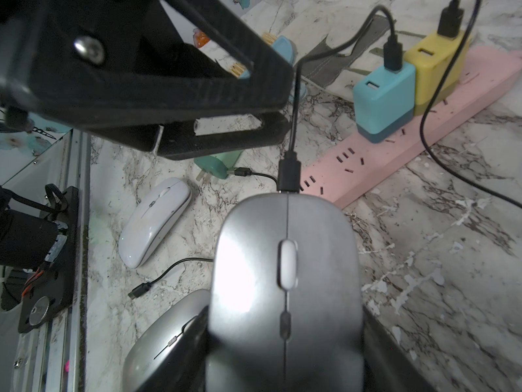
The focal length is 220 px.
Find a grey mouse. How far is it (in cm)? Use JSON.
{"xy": [284, 311], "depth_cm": 7.0}
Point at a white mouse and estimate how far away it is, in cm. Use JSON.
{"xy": [156, 214], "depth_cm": 25.4}
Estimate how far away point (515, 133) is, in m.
0.18
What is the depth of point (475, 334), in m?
0.14
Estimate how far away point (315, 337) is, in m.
0.07
